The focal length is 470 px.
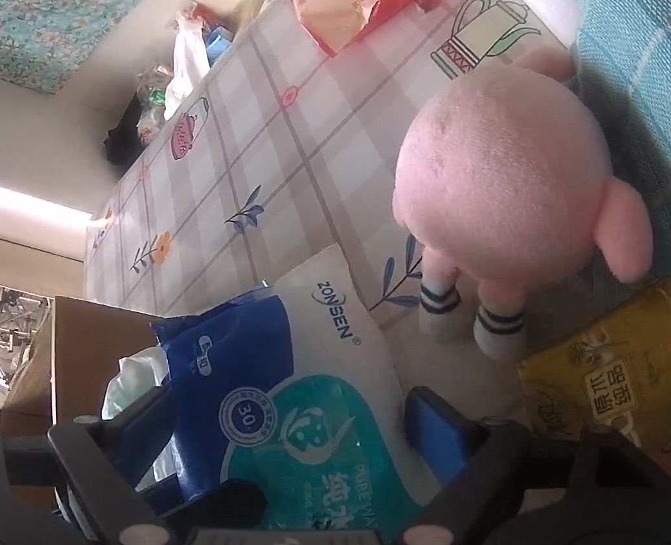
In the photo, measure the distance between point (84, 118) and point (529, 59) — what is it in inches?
75.93

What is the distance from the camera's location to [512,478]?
0.073 meters

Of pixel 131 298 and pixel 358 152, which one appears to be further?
pixel 131 298

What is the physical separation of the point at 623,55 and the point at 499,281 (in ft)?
0.296

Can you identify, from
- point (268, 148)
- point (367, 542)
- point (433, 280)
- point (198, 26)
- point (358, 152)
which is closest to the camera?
point (367, 542)

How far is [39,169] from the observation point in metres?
1.434

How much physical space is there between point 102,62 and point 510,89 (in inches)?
72.51

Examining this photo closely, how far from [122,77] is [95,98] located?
0.481 feet

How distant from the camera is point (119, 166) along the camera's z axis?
169.7 centimetres

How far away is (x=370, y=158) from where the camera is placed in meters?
0.286

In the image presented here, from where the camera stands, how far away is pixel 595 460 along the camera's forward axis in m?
0.071

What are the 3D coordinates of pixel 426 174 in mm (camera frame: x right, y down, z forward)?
(32, -34, 165)

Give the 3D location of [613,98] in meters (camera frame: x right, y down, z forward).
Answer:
(0.101, -0.062, 0.146)

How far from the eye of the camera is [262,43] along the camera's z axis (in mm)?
421

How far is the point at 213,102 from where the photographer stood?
0.464 m

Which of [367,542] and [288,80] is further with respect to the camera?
[288,80]

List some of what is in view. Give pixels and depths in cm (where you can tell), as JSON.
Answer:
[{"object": "pack", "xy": [319, 393]}, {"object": "yellow packet", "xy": [615, 380], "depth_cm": 14.4}, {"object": "pink plush toy", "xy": [493, 180], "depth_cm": 14.9}]

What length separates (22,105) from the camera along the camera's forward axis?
4.862 ft
